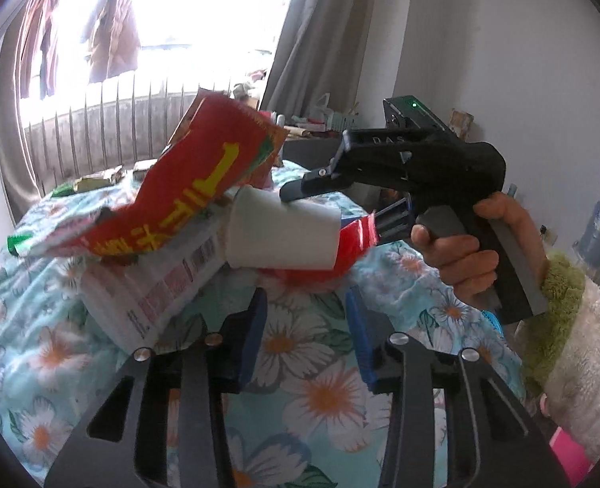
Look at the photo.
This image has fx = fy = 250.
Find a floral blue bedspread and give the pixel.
[306, 363]
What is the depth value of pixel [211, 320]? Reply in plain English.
Roughly 16.7 centimetres from the viewpoint.
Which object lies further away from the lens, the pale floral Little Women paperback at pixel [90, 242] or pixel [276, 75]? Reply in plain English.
I can't see the pale floral Little Women paperback here.
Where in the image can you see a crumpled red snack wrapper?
[194, 196]
